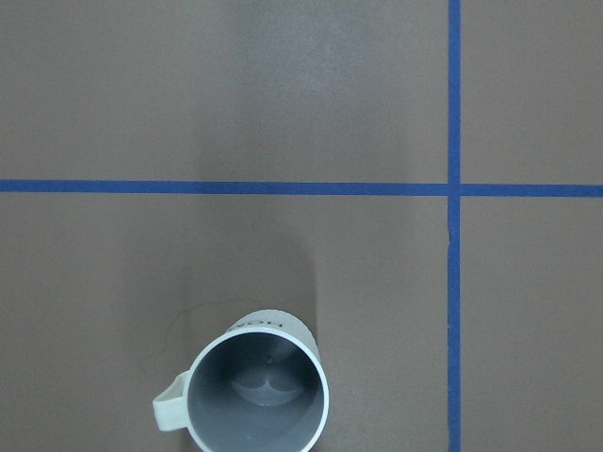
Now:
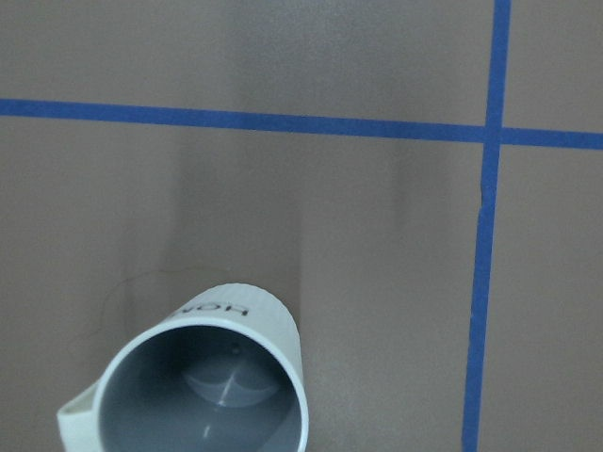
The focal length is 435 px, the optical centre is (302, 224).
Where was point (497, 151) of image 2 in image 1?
[458, 201]
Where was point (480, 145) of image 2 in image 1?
[445, 197]
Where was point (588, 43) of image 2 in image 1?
[520, 119]
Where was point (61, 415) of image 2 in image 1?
[156, 402]
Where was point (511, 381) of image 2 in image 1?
[482, 377]
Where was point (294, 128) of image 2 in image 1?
[306, 191]
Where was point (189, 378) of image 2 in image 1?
[235, 384]
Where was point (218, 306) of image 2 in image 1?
[261, 321]
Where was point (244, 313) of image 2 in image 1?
[280, 325]
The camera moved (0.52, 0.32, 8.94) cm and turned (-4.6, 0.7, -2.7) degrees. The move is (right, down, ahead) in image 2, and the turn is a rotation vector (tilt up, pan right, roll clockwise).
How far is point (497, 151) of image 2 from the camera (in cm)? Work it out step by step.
In image 1: (458, 201)
Lens distortion: small
With the camera's turn undone = (458, 201) rotated by (4.6, -0.7, 2.7) degrees = (455, 173)
Shift in x = 455 − 497 = -42 px
Pixels from centre = 455 − 302 = 153 px
Depth = (focal length × move right − pixels from centre × move ahead) ÷ shift = (435 × 0.52 − 153 × 8.94) ÷ (-42) = (226.2 − 1367.82) ÷ (-42) = -1141.62 ÷ (-42) = 27.2 cm
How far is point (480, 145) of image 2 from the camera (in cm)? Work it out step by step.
In image 1: (445, 197)
Lens distortion: small
With the camera's turn undone = (445, 197) rotated by (4.6, -0.7, 2.7) degrees = (442, 169)
Shift in x = 442 − 480 = -38 px
Pixels from centre = 442 − 302 = 140 px
Depth = (focal length × move right − pixels from centre × move ahead) ÷ shift = (435 × 0.52 − 140 × 8.94) ÷ (-38) = (226.2 − 1251.6) ÷ (-38) = -1025.4 ÷ (-38) = 27.0 cm
